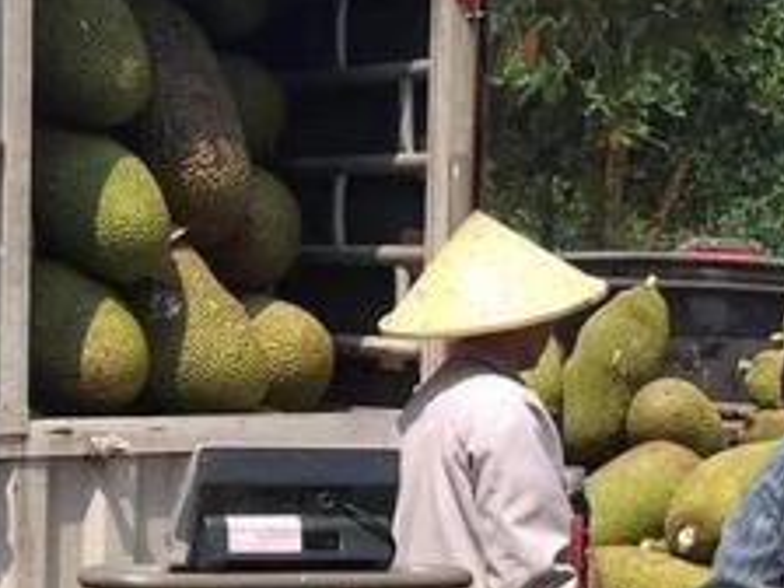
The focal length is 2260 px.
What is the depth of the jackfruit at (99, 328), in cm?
517.6
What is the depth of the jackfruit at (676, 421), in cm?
695.3
